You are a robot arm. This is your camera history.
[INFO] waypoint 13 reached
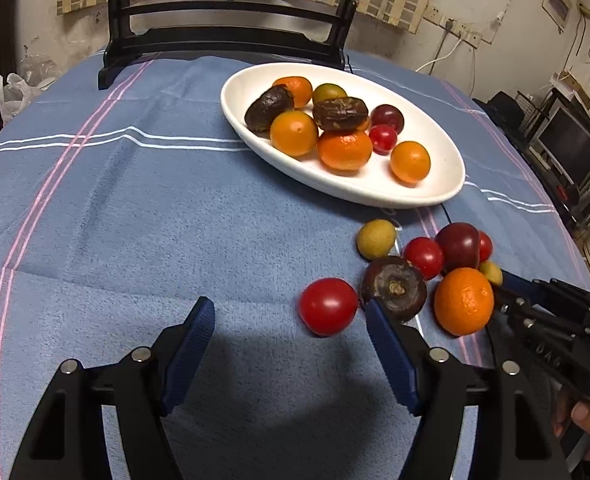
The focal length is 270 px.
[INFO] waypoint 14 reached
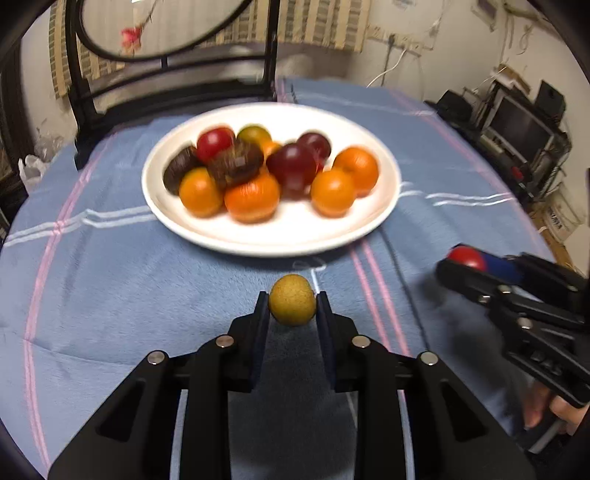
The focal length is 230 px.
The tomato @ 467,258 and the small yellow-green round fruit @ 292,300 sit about 11.0 centimetres from each other.
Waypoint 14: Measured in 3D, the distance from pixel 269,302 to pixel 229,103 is 35.4 centimetres.
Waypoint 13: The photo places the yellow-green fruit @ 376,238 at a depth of 16.4 centimetres.
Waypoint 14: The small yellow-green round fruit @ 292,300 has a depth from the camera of 10.7 centimetres.
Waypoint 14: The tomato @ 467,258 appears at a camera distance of 11.0 centimetres.
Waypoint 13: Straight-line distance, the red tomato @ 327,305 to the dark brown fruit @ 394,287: 4.6 centimetres.
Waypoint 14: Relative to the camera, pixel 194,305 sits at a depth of 14.1 centimetres.
